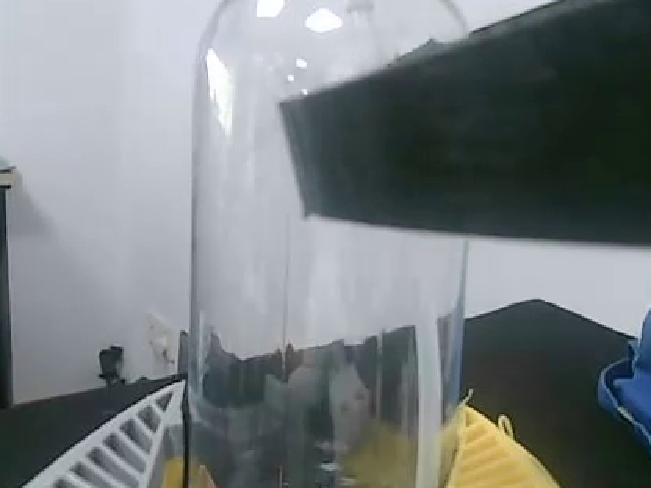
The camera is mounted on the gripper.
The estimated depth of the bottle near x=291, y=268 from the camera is 10 centimeters.
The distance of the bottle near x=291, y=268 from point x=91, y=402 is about 48 centimeters.
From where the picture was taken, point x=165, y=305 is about 180 centimeters away.
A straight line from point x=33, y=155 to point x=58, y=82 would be 20 centimeters long.
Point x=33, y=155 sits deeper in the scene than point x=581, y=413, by 125 centimeters.
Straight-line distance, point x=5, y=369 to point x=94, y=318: 27 centimeters.
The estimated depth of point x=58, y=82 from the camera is 185 centimeters.
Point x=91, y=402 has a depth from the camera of 53 centimeters.
